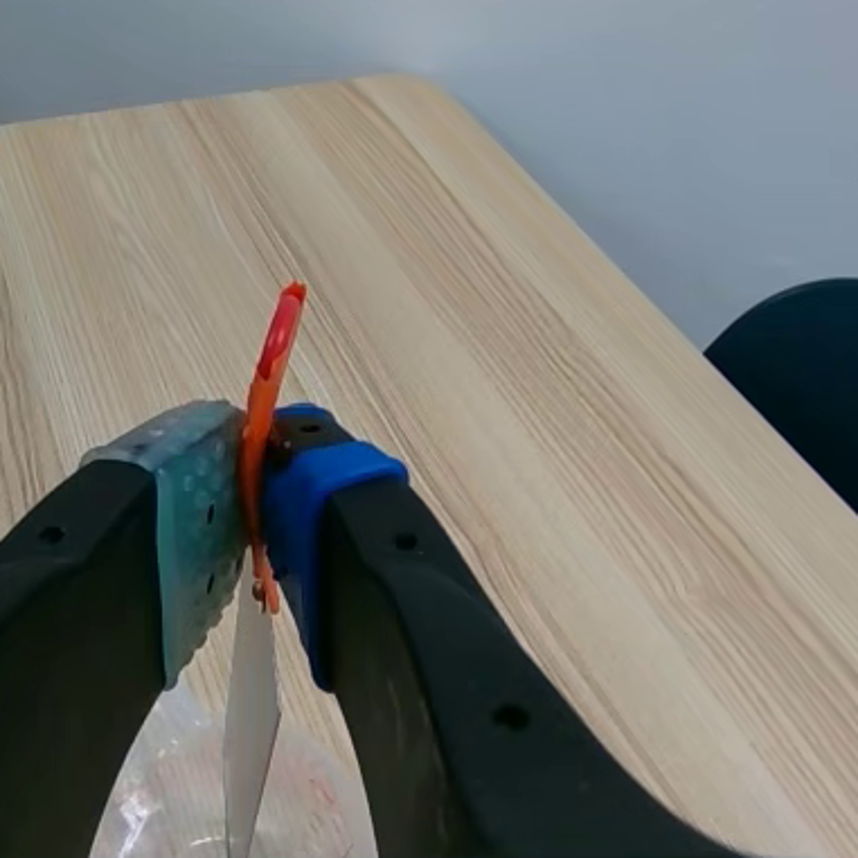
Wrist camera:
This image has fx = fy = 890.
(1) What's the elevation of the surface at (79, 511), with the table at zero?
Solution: 28.6 cm
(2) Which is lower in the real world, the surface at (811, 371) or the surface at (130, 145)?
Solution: the surface at (130, 145)
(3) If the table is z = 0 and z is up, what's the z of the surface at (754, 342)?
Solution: 1.6 cm
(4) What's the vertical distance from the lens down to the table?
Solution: 36.6 cm
